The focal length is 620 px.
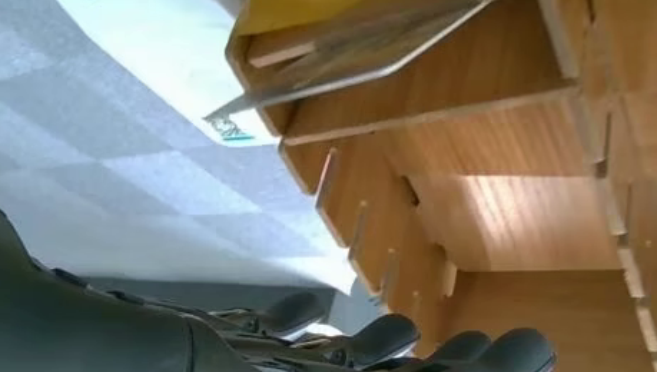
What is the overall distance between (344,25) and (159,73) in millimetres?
142

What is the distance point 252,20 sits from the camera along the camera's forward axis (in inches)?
7.52

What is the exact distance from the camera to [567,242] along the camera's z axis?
24.0cm

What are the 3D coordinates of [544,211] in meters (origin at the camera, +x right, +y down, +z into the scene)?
(0.085, 0.010, 0.234)

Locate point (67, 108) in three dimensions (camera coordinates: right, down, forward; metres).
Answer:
(-0.903, -0.272, 2.248)

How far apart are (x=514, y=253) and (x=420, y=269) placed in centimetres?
4.1

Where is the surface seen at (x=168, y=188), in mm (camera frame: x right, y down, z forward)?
(-676, 10, 2709)

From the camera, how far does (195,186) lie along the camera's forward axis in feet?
8.642

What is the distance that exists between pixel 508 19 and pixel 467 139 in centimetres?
5.2

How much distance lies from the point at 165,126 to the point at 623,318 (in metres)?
2.092

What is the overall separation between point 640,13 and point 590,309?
130 mm

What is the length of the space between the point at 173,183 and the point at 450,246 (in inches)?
97.37

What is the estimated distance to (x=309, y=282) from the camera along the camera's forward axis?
3536mm

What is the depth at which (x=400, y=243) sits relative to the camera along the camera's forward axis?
0.839ft

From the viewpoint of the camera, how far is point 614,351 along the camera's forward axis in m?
0.221

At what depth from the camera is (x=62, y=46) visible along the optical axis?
1.894 metres

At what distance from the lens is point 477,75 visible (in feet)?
0.542

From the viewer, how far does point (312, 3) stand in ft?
0.588
